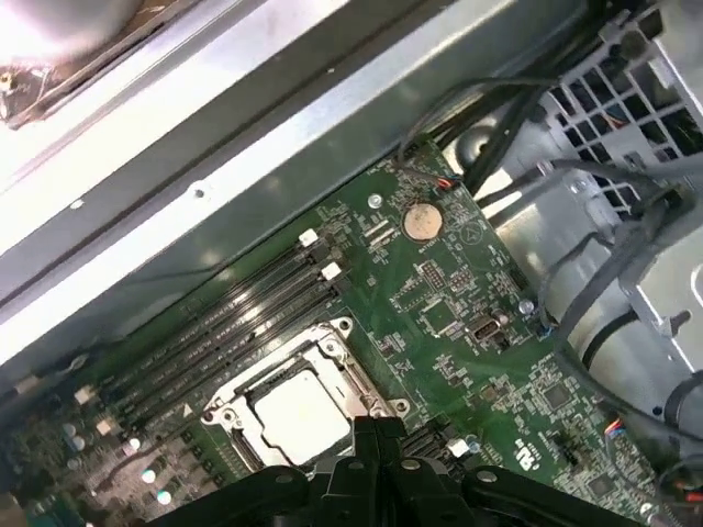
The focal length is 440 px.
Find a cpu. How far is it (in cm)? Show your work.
Pixel: (297, 415)
Edges: (275, 387), (322, 451)
Apparent size = sqrt((322 - 275)**2 + (451 - 387)**2) = 79 px
Physical size ~ 4.4 cm
Distance from the camera = focal length * physical size / apparent size = 440 * 4.4 / 79 = 24.5 cm
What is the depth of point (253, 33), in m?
0.258
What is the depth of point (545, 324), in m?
0.215
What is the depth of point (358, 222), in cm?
23.9
